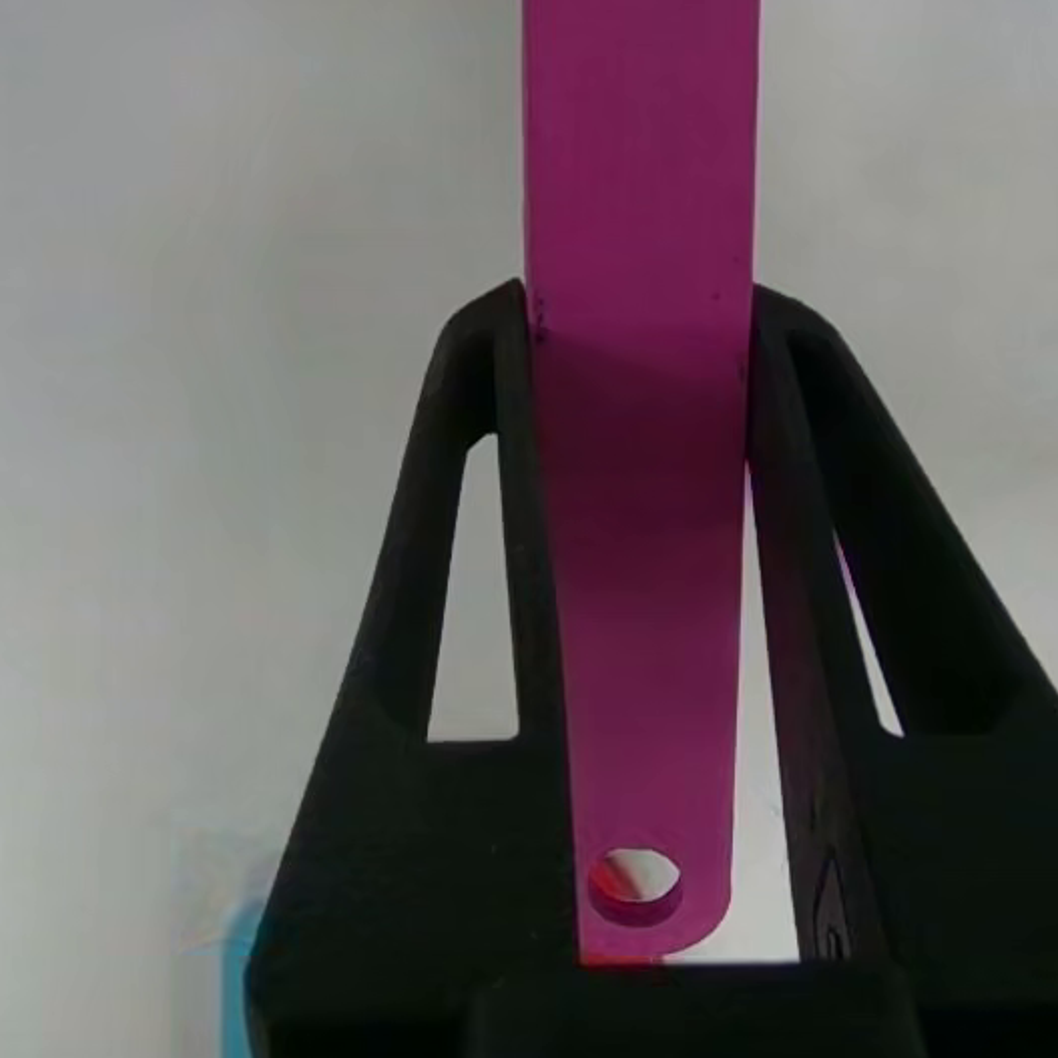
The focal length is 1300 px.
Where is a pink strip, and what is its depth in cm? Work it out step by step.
Location: (641, 33)
Edge pixels: (528, 316), (749, 316)
Apparent span = 749 - 528 = 221 px
Real span ≈ 2.0 cm
Depth = focal length × real span / apparent span = 1300 × 2.0 / 221 = 11.8 cm
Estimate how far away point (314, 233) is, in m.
0.222
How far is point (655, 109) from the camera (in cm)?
11.5
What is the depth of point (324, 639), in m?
0.221
